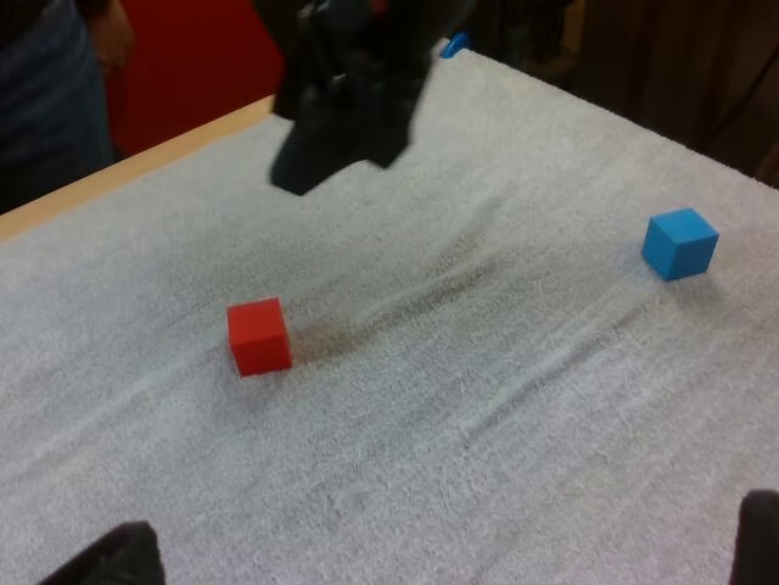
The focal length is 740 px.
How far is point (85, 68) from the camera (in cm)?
79.5
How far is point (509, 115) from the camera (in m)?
0.797
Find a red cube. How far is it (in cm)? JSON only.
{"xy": [258, 336], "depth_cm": 51.0}
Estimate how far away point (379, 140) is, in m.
0.353
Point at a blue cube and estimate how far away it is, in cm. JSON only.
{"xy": [678, 243], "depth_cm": 58.2}
